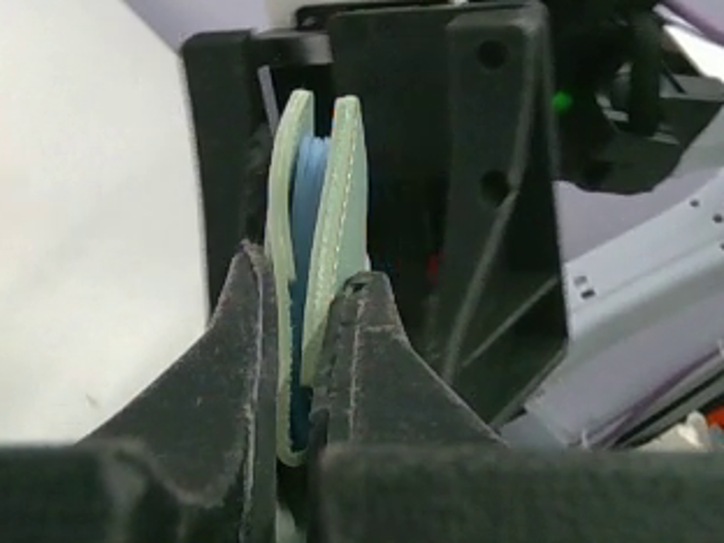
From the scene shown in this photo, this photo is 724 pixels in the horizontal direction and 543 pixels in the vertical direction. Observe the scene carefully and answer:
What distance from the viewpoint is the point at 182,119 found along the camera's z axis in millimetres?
769

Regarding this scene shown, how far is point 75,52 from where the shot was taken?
2.324 ft

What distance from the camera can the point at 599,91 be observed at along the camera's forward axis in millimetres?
332

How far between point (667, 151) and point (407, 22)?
164mm

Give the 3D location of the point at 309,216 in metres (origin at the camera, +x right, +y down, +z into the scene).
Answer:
(-0.008, -0.009, 0.140)

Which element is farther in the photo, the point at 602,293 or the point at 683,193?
the point at 683,193

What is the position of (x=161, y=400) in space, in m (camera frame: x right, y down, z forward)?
(-0.020, 0.012, 0.091)

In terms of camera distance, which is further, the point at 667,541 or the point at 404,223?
the point at 404,223

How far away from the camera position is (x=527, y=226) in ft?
0.80

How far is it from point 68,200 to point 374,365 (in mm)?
539

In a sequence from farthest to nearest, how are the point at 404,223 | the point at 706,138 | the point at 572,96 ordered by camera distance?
the point at 706,138
the point at 572,96
the point at 404,223

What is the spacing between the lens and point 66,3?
745 millimetres

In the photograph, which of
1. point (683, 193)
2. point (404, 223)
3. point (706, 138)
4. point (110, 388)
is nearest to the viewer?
point (404, 223)

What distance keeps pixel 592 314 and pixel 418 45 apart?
0.35m

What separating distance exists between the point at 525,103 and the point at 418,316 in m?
0.06

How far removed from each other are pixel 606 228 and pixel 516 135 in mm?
647

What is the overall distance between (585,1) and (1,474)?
292 millimetres

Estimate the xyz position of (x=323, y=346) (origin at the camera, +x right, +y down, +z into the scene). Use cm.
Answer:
(-0.5, 0.9, 11.0)

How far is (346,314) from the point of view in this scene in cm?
11.8

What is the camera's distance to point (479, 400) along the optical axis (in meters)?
0.24

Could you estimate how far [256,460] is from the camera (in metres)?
0.08

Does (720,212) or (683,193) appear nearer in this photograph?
(720,212)

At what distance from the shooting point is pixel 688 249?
544 mm
